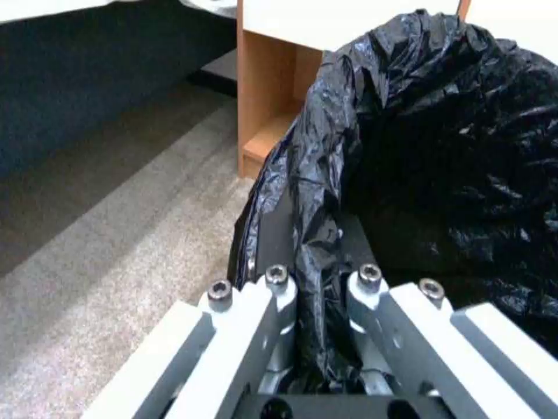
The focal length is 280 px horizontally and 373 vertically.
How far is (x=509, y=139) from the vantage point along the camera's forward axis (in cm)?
16.7

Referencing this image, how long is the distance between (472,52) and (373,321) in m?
0.128

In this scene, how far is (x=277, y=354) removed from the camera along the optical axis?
0.093 meters

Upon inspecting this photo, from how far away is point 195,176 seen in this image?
73.7 cm

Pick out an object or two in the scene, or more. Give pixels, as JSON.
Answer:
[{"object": "crinkled black liner", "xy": [442, 145]}]

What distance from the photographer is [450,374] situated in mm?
59

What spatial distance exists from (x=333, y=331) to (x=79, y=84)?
486mm

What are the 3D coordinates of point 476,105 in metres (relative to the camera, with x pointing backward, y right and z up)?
(-0.161, 0.115, 0.044)

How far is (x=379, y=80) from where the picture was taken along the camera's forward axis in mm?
143

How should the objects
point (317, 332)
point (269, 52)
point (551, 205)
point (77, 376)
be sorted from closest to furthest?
point (317, 332) < point (551, 205) < point (77, 376) < point (269, 52)

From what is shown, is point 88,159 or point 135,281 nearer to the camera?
point 135,281

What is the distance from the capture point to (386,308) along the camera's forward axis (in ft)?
0.267

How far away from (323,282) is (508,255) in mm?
172

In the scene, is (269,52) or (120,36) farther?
(269,52)

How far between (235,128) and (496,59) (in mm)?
810

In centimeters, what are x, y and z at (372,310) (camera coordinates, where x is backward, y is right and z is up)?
(-8.6, 2.9, -2.3)

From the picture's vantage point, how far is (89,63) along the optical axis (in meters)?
0.427

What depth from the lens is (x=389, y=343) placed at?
0.268 feet
